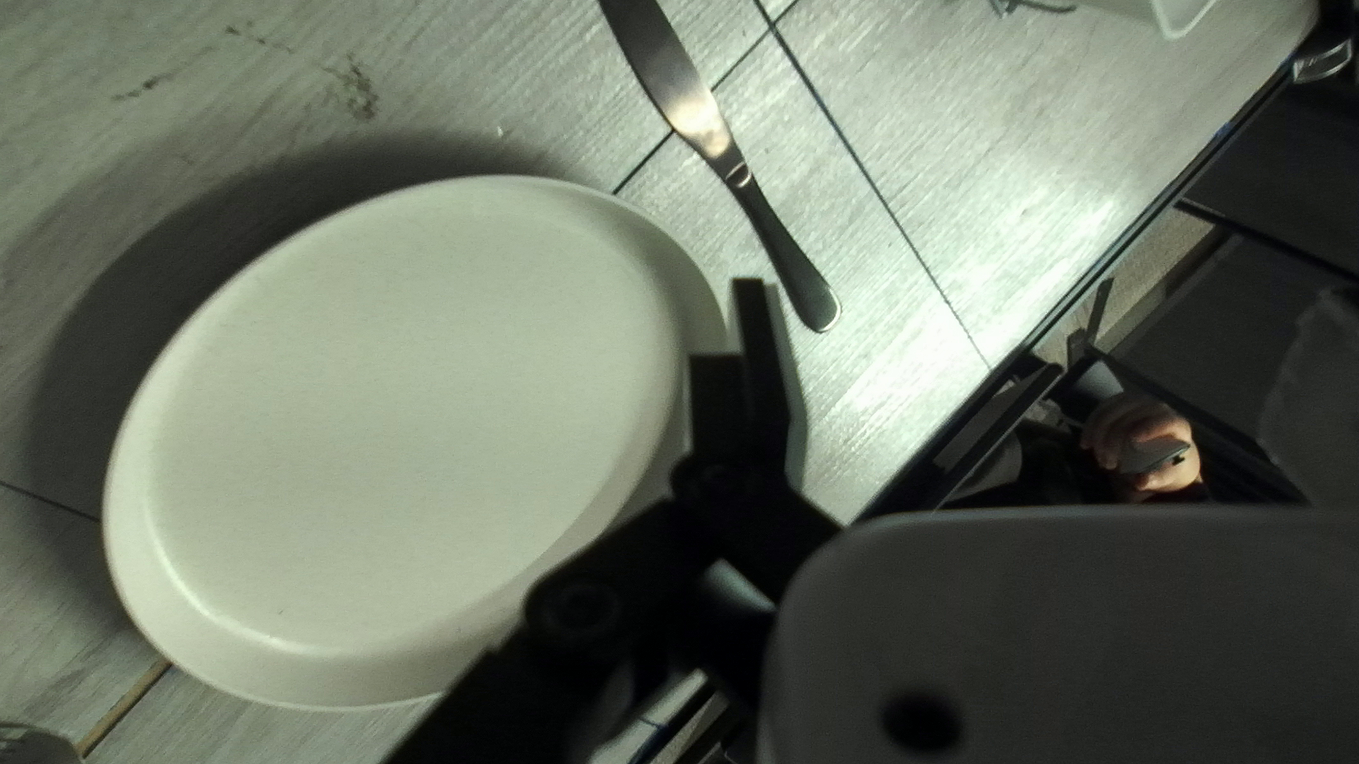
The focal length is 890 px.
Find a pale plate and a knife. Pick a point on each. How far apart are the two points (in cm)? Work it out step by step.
Pale plate: at (403, 423), depth ≈ 36.0 cm
Knife: at (650, 43), depth ≈ 34.3 cm
Offset in the image plane ≈ 17.9 cm
Depth offset = 36.0 − 34.3 = 1.7 cm
Total distance = √(offset in the image plane² + depth offset²) = √(17.9² + 1.7²) = 18.0 cm
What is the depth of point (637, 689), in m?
0.100
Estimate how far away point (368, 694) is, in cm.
39.1
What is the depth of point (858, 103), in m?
0.414
